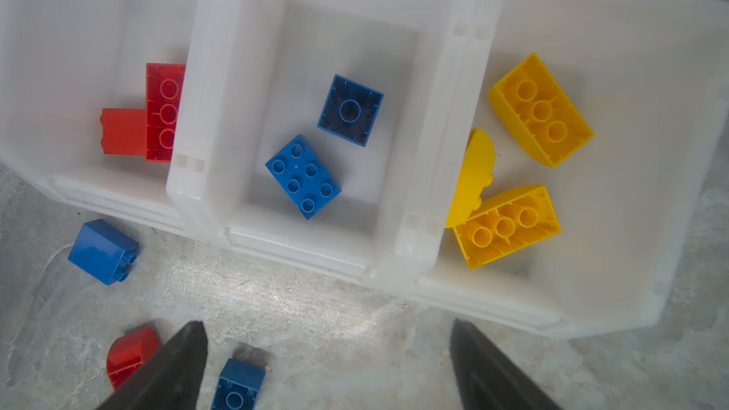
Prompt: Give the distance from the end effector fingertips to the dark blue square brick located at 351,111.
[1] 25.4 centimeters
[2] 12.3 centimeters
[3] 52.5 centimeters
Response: 2

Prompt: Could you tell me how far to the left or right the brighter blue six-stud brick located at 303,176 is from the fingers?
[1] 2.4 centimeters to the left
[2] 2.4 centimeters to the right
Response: 1

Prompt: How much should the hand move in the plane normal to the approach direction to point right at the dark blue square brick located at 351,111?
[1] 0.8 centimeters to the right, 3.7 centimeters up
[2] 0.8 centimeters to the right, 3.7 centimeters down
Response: 1

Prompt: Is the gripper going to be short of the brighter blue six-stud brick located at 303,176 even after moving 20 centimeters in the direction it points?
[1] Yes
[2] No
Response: 2

